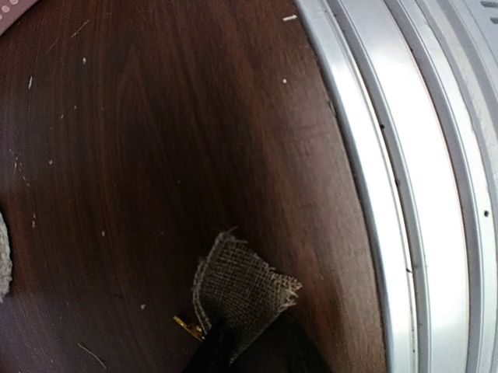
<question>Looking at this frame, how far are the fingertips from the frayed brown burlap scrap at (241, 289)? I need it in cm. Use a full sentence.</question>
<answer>The gap from the gripper tips to the frayed brown burlap scrap at (241, 289) is around 1.8 centimeters.</answer>
